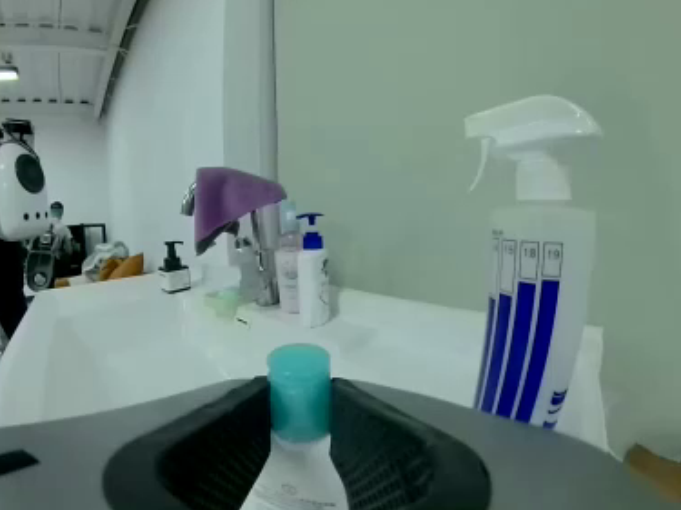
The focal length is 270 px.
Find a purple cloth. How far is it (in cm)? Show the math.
Pixel: (227, 195)
Edges: (206, 167), (239, 219)
Apparent size = √((239 − 206)² + (219 − 167)²) = 62 px
Actual size ≈ 10.9 cm
Distance from the camera = focal length × actual size / apparent size = 270 × 10.9 / 62 = 47.5 cm
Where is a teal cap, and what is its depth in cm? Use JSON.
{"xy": [300, 369], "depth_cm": 10.0}
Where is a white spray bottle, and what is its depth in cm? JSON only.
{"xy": [542, 240], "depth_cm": 11.3}
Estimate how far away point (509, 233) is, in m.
0.13
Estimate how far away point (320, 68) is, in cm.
68.0
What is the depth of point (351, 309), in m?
0.43
